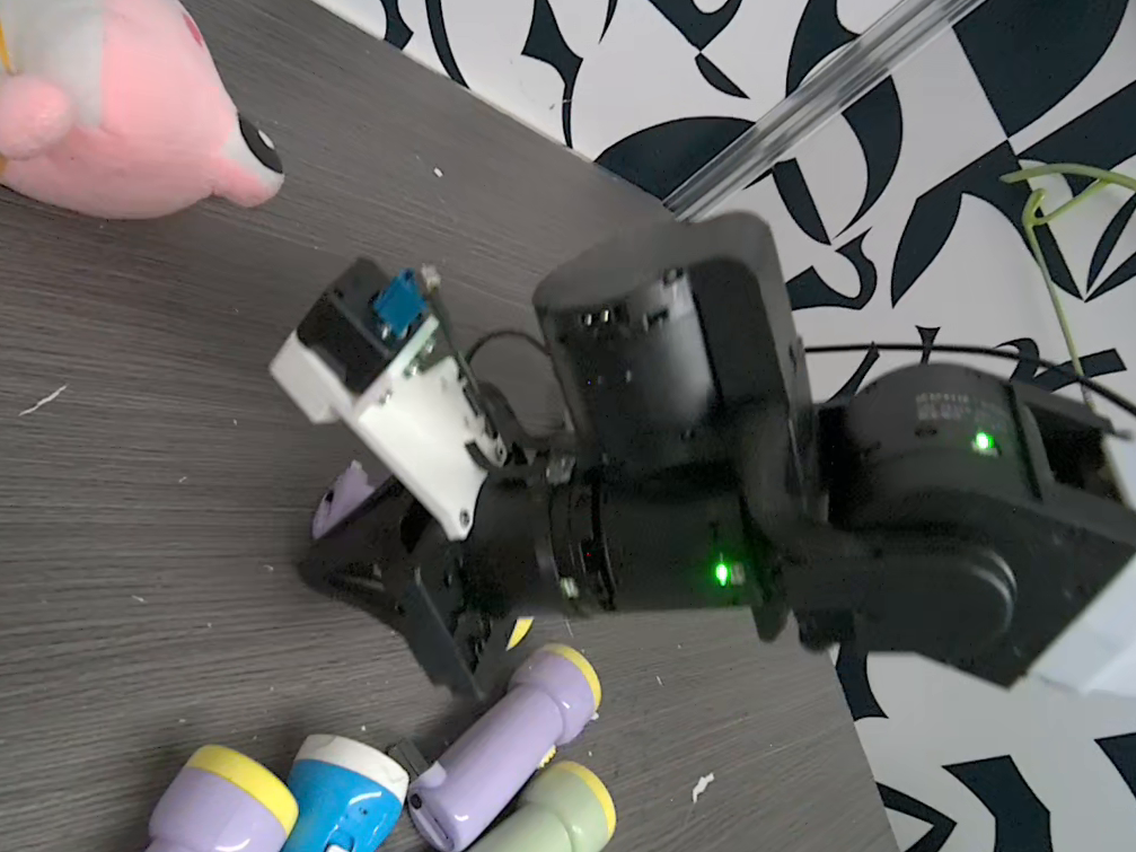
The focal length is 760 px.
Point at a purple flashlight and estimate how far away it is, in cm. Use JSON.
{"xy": [465, 789], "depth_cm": 34.8}
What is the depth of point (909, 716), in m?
0.765
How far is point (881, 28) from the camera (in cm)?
77.4
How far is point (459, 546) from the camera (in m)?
0.287
